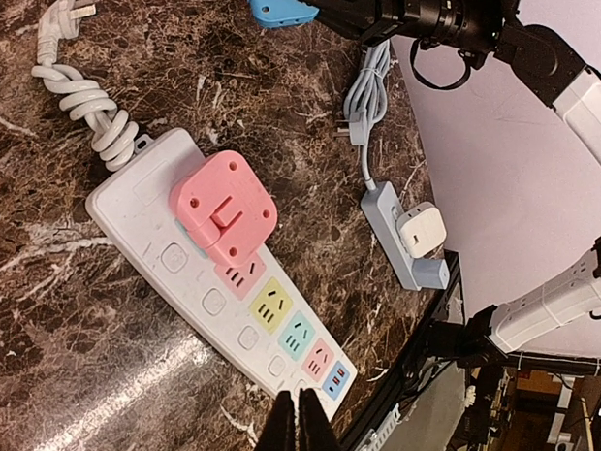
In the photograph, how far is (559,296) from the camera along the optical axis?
0.31m

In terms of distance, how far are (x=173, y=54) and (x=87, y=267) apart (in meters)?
0.17

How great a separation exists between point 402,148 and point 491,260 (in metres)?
0.35

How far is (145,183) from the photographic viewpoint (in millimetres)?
178

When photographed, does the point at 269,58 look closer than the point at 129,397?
No

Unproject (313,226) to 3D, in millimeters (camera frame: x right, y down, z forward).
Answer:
(13, 1, 330)

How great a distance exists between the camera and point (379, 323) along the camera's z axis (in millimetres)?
424

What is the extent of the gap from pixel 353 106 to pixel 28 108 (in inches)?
12.58

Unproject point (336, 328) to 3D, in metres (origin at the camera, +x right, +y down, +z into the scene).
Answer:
(0.041, 0.113, 0.356)

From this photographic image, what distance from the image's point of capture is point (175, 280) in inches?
7.55

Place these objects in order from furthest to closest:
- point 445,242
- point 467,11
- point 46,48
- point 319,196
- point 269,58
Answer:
point 445,242 > point 319,196 > point 269,58 > point 467,11 > point 46,48

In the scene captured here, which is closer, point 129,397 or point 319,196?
point 129,397

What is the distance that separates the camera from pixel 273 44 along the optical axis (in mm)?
292

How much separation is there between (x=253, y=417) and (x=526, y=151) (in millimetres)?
582

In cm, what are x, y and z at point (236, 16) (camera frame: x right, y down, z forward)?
(-5.7, -19.2, 25.9)

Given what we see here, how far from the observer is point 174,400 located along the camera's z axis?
21.6 centimetres

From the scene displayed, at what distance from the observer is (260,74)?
0.918ft

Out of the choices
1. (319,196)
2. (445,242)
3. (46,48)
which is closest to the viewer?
(46,48)

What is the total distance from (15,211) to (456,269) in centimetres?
72.6

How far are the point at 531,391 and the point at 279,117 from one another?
4724 mm

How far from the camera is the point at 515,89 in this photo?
450 mm

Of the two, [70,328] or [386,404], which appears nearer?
[70,328]

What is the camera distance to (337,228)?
35.7 cm
